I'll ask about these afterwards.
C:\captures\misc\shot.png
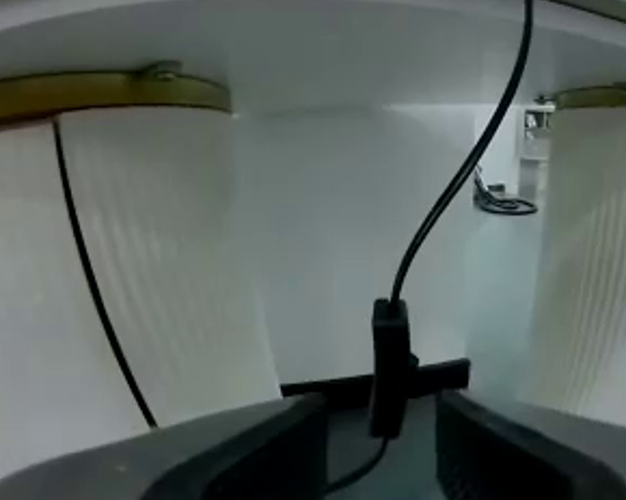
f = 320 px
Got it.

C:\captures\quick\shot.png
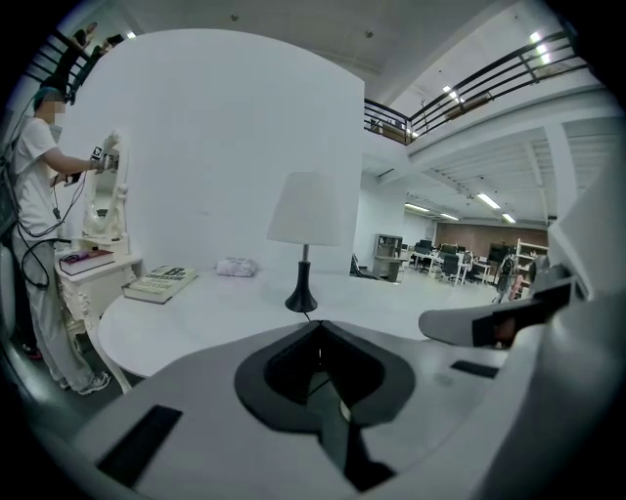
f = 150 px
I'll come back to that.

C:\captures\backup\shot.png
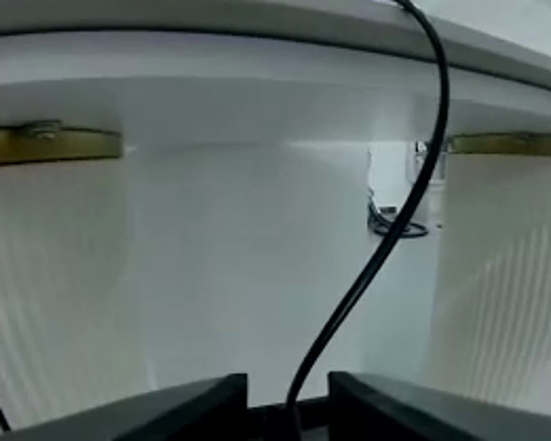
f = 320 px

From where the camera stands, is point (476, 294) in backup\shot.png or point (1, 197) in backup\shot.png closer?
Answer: Should be point (1, 197) in backup\shot.png.
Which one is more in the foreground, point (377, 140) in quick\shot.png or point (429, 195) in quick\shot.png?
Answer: Point (377, 140) in quick\shot.png sits closer.
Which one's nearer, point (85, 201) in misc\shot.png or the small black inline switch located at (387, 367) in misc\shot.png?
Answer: The small black inline switch located at (387, 367) in misc\shot.png, I think.
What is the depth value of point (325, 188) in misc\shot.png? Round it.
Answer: Somewhere near 66 cm.
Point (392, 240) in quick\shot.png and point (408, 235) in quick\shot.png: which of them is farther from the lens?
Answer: My answer is point (408, 235) in quick\shot.png.
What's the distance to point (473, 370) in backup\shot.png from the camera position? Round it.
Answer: About 35 cm from the camera.
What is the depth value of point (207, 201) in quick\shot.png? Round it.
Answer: It's about 63 cm away.
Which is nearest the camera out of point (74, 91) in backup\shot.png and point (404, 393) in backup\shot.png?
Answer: Point (404, 393) in backup\shot.png is in front.
